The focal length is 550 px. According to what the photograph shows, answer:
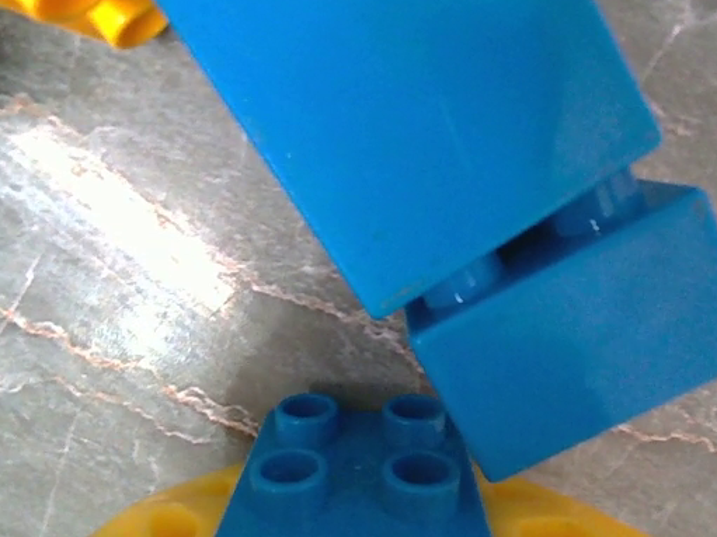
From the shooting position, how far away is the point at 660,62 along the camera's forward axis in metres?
0.08

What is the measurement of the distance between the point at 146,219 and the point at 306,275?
0.03 m

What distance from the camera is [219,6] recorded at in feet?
0.16

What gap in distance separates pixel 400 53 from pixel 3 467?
0.314ft

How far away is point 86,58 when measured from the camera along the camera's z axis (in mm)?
79

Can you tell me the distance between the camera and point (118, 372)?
90 millimetres

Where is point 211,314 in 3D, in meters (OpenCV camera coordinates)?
(-0.023, 0.007, 0.087)

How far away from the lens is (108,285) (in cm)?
8.7

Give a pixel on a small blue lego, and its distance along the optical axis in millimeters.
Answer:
[352, 525], 58 millimeters

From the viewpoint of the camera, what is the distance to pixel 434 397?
0.288 feet

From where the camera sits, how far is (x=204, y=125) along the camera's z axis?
8.1 centimetres

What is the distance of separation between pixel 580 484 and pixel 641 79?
6.5cm

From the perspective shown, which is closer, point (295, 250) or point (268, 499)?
point (268, 499)

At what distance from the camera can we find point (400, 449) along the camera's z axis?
0.07 metres

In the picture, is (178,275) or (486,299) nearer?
(486,299)

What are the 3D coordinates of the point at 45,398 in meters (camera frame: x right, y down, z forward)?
(-0.052, 0.022, 0.091)
